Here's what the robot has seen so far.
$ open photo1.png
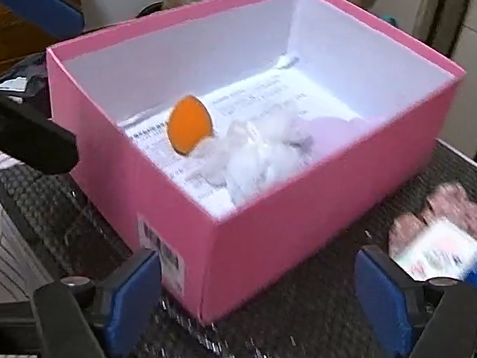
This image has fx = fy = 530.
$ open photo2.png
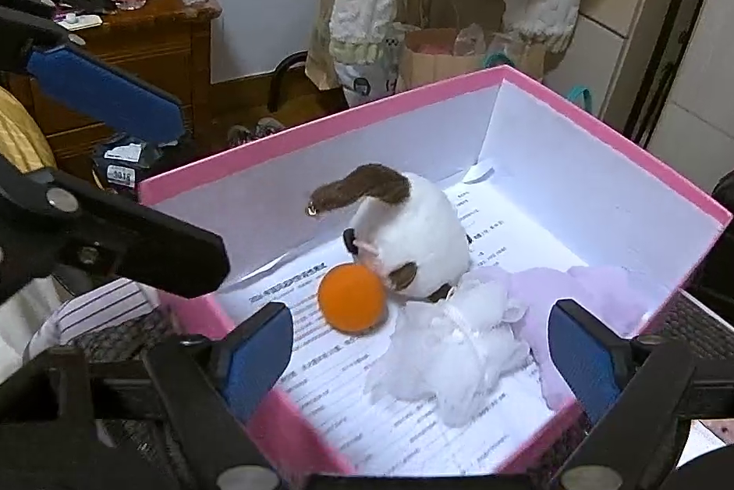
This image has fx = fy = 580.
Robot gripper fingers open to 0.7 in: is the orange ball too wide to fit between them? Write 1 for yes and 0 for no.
1
